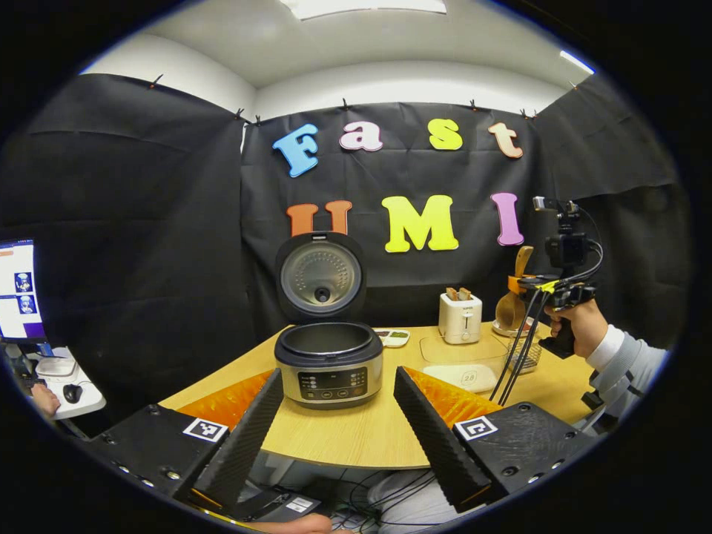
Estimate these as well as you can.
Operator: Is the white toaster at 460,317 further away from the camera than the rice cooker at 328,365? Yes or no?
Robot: Yes
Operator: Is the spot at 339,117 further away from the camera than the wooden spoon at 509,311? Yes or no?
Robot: Yes
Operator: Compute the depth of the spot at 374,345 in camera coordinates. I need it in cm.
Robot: About 43.0 centimetres
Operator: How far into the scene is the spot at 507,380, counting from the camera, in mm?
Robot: About 412 millimetres
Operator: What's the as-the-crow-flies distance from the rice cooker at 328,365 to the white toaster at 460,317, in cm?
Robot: About 47.8 centimetres
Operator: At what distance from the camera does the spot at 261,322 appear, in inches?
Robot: About 43.2 inches
